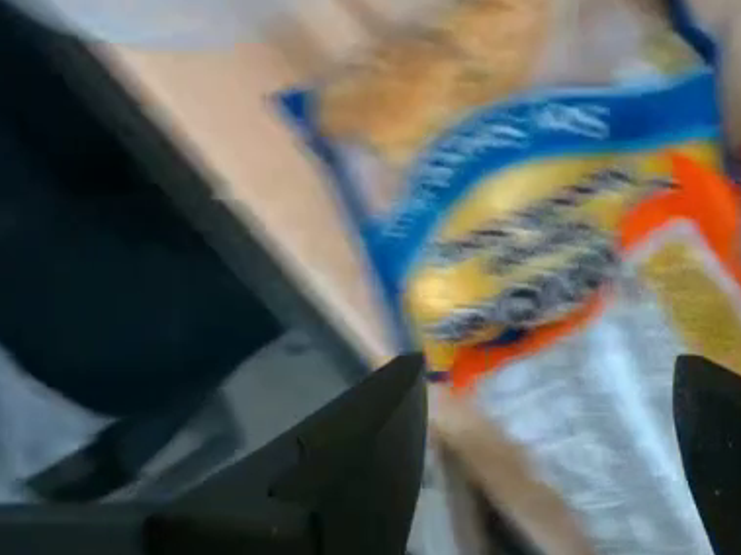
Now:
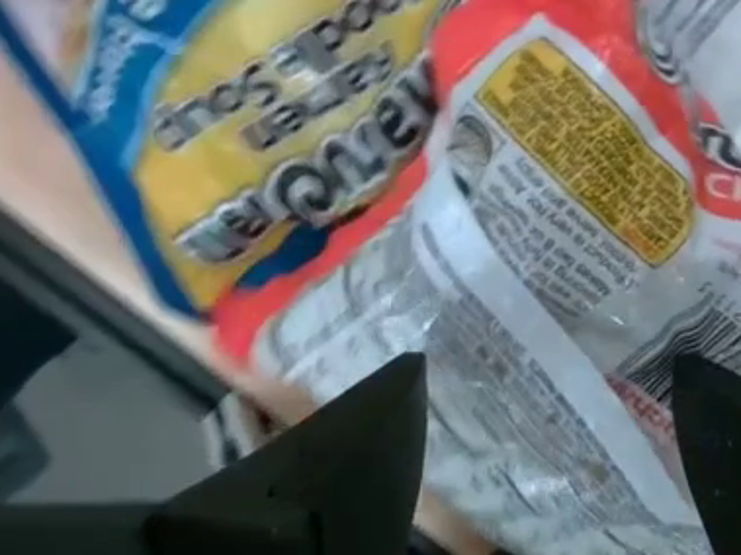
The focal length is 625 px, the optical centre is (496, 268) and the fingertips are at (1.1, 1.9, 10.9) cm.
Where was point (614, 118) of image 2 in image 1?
[721, 296]
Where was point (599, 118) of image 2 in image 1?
[710, 294]
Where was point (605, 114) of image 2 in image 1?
[715, 292]
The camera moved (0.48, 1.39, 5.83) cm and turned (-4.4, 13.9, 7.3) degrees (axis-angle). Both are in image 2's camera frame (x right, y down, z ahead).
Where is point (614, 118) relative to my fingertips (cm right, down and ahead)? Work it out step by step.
Same point in image 1: (721, 296)
Lens distortion: small
Corrected for the turn = (721, 296) rotated by (4.4, -13.9, -7.3) degrees = (560, 230)
Disparity in y = 230 − 118 = 112 px
Pixels from centre = 230 − 268 = -38 px
Depth = (focal length × move down − pixels from centre × move ahead) / disparity = (625 × 1.39 − (-38) × 5.83) / 112 = (868.75 − (-221.54)) / 112 = 1090.29 / 112 = 9.7 cm
Right of the camera = (x − centre x) × depth / focal length = (614 − 496) × 9.7 / 625 = 1.8 cm
Down from the camera = (y − centre y) × depth / focal length = (118 − 268) × 9.7 / 625 = -2.3 cm
Offset = (right, down, depth) − fingertips = (1.8, -2.3, 9.7) − (1.1, 1.9, 10.9) = (0.7, -4.2, -1.2) cm
Between the fingers? no
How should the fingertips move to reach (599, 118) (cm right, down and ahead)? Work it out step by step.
Same point in image 1: (710, 294)
Lens distortion: small
Corrected for the turn = (710, 294) rotated by (4.4, -13.9, -7.3) degrees = (550, 229)
Disparity in y = 229 − 118 = 111 px
Pixels from centre = 229 − 268 = -39 px
Depth = (focal length × move down − pixels from centre × move ahead) / disparity = (625 × 1.39 − (-39) × 5.83) / 111 = (868.75 − (-227.37)) / 111 = 1096.12 / 111 = 9.9 cm
Right of the camera = (x − centre x) × depth / focal length = (599 − 496) × 9.9 / 625 = 1.6 cm
Down from the camera = (y − centre y) × depth / focal length = (118 − 268) × 9.9 / 625 = -2.4 cm
Offset = (right, down, depth) − fingertips = (1.6, -2.4, 9.9) − (1.1, 1.9, 10.9) = (0.5, -4.3, -1.0) cm
Between the fingers? no
